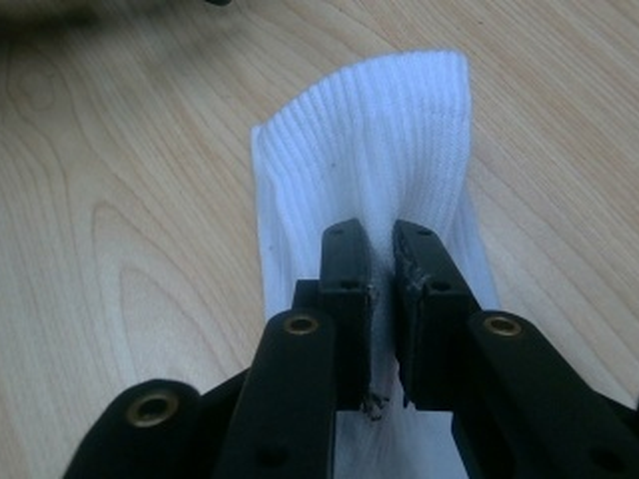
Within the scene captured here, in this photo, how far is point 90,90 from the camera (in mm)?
179

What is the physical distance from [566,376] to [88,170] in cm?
16.5

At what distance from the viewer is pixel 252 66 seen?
7.00 inches

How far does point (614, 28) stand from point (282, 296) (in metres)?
0.173

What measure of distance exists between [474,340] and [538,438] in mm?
20

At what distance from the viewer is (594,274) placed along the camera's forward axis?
0.441 feet

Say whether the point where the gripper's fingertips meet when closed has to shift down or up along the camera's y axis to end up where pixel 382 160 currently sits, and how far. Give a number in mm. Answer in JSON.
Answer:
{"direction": "up", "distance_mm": 28}

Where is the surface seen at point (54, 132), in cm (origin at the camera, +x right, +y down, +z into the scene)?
(-10.3, -4.2, 17.1)

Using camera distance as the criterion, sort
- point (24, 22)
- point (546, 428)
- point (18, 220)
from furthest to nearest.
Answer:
point (24, 22) → point (18, 220) → point (546, 428)

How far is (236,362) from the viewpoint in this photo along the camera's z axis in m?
0.132

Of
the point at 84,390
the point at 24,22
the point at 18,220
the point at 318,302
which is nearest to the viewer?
the point at 318,302

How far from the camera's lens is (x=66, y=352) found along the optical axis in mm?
136

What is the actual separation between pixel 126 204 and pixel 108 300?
0.115 feet

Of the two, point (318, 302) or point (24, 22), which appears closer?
point (318, 302)

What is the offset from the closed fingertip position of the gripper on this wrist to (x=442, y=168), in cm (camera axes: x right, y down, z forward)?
(2.3, -2.7, 1.3)

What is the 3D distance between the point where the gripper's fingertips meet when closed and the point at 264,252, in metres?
0.041

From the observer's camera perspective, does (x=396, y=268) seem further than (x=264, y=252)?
No

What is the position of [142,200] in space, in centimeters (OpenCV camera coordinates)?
(-6.3, -1.4, 15.6)

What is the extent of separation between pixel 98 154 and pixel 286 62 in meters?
0.081

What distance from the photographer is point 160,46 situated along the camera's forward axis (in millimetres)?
186

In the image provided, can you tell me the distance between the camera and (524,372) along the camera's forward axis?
59 millimetres

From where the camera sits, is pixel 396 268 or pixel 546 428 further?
pixel 396 268

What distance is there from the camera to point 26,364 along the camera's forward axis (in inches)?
5.35

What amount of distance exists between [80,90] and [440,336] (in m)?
0.175

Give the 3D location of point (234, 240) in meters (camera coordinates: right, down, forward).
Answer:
(-0.028, 0.000, 0.148)

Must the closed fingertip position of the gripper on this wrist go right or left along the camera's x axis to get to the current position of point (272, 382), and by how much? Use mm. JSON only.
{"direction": "left", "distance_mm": 19}

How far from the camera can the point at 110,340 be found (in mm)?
137
